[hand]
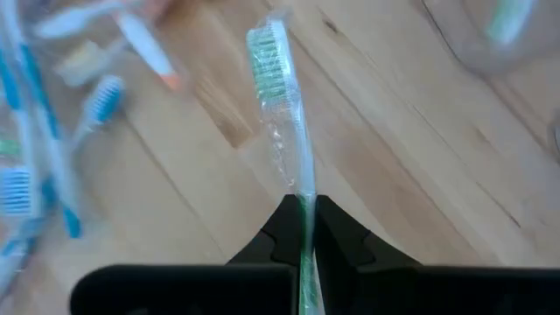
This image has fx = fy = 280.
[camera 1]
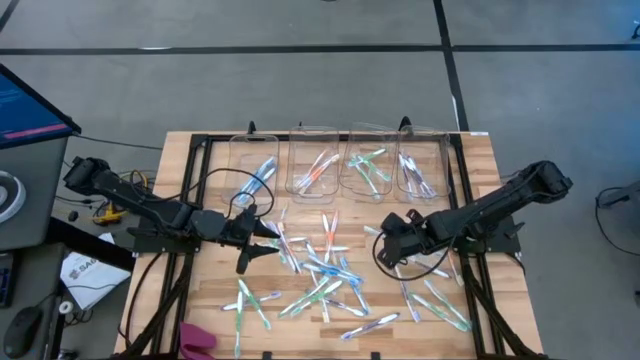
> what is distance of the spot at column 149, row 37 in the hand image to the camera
182 mm
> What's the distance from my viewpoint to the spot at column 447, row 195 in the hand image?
174 mm
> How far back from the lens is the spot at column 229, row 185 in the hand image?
179 mm
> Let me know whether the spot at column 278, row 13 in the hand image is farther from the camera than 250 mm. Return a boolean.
false
